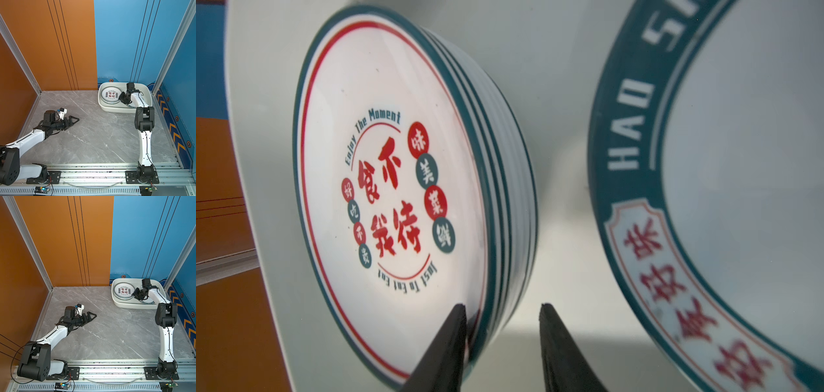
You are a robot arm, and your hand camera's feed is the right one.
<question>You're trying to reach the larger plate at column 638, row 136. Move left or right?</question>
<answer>Right, as far as I can tell.</answer>
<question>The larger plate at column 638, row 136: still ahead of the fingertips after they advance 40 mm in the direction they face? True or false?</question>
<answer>False</answer>
